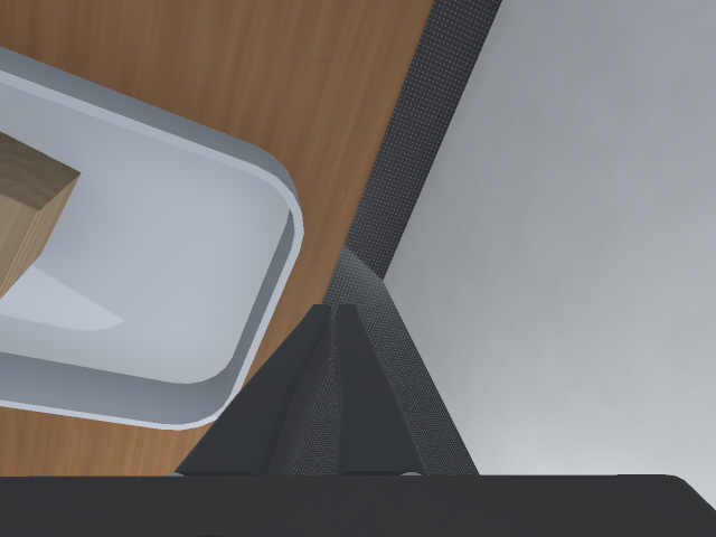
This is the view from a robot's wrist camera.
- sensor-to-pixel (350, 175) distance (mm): 264
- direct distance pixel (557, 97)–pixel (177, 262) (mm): 574
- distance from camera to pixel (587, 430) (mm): 470
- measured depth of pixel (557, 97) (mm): 625
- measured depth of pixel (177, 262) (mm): 265
